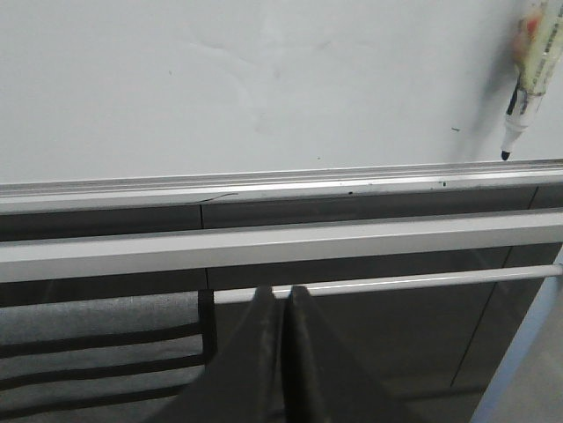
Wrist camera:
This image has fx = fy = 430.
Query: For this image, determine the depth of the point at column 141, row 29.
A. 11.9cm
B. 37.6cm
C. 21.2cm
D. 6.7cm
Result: C.
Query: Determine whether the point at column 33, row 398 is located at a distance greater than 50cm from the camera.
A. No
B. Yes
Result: A.
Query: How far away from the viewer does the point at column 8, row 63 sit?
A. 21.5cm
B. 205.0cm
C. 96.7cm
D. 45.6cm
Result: A.
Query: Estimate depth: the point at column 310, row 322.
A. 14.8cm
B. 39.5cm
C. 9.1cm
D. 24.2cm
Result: C.
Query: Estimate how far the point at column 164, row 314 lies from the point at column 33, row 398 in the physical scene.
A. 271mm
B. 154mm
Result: B.
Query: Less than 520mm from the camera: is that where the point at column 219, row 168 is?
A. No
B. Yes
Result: B.
